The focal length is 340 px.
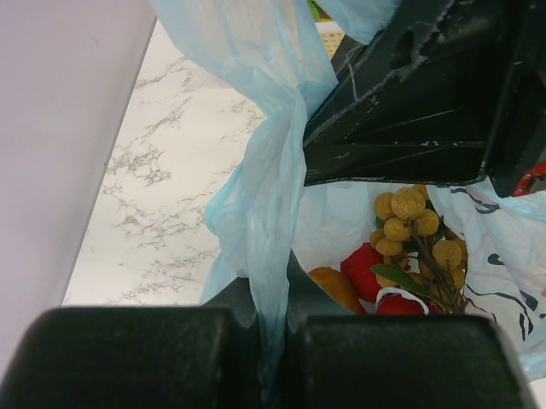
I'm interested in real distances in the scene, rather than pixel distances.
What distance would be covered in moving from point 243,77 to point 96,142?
570 millimetres

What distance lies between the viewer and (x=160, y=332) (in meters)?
0.03

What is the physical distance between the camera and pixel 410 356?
1.22 inches

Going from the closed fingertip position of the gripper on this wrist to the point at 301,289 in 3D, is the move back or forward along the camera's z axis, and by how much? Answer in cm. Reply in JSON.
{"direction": "back", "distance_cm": 5.7}

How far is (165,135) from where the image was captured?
1.844 ft

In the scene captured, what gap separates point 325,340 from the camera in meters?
0.03

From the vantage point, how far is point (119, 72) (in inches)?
23.99

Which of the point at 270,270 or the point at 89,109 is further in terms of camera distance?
the point at 89,109

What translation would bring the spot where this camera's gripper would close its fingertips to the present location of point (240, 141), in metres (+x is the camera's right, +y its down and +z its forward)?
(-0.056, -0.116, 0.363)

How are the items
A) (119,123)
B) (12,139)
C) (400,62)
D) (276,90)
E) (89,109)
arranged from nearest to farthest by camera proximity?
1. (400,62)
2. (276,90)
3. (12,139)
4. (89,109)
5. (119,123)

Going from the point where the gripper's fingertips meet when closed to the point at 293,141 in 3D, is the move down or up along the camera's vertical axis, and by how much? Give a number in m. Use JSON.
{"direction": "up", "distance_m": 0.038}

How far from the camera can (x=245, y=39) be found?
0.10 meters

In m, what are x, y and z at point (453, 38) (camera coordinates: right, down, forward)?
(0.039, -0.037, 0.074)

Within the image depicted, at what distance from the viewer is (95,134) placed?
1.899 ft

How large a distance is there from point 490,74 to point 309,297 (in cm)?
7.6

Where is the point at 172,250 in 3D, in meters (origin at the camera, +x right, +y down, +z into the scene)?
(-0.156, 0.068, 0.496)

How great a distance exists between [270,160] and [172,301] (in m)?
0.42

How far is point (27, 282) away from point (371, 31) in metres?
0.59

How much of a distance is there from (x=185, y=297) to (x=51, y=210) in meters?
0.26

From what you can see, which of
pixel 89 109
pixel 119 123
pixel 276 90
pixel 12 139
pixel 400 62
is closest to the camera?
pixel 400 62

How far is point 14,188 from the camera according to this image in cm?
46.5

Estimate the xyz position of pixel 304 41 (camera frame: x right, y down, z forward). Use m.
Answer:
(0.008, -0.049, 0.099)

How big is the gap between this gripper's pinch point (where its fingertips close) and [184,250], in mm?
370

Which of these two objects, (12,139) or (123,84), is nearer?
(12,139)

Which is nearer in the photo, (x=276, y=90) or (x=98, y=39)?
(x=276, y=90)

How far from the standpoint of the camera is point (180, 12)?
0.310ft

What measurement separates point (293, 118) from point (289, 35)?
0.080ft
